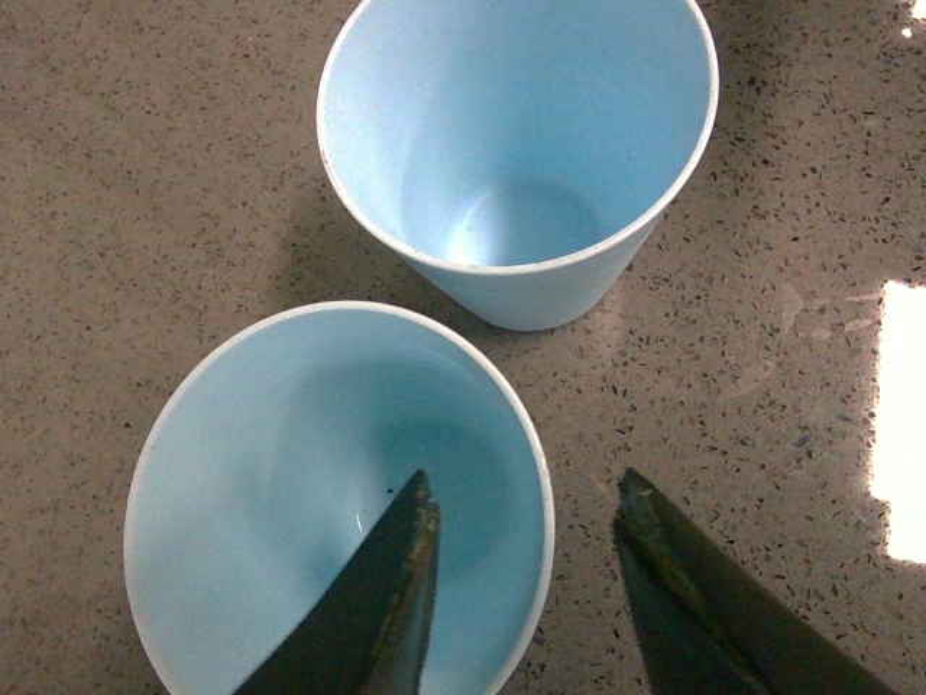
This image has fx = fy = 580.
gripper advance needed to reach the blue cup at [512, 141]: 107 millimeters
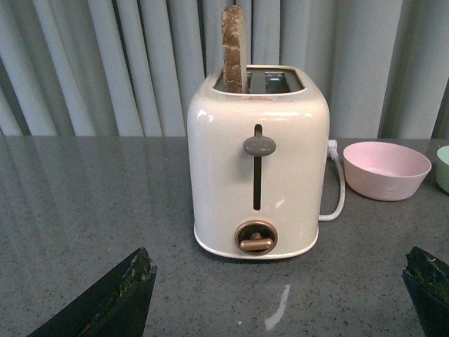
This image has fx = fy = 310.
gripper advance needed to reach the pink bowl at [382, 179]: 264 millimeters
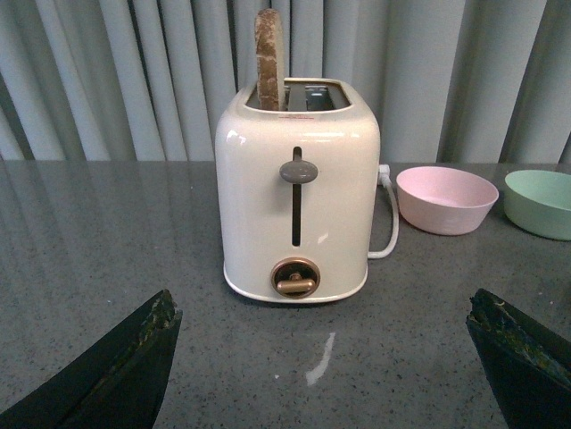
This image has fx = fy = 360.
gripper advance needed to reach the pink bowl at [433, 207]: 270 millimeters
